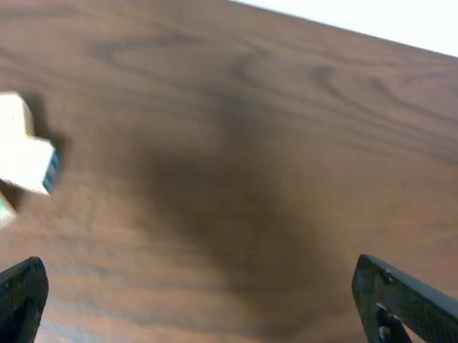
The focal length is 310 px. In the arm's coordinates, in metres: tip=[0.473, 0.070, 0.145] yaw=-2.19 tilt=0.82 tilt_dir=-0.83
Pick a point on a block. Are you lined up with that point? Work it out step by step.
Block: pixel (2, 113)
Where the gripper would land if lowered vertically: (149, 286)
Gap right in the image: about -0.114 m
Gap up in the image: about 0.114 m
Image right, in the arm's axes = (cos(yaw), sin(yaw)) = (cos(-2.19), sin(-2.19)) = (-0.580, -0.814)
Image up, in the arm's axes = (-sin(yaw), cos(yaw)) = (0.814, -0.580)
Move = gap right * image right + gap up * image up = -0.114 * (-0.580, -0.814) + 0.114 * (0.814, -0.580) = (0.159, 0.027) m
Target = tip + move = (0.473, 0.070) + (0.159, 0.027) = (0.632, 0.097) m
Distance to move = sqrt(0.159^2 + 0.027^2) = 0.161 m
Lined up (within 0.02 m)? 0.161 >= 0.02, so no
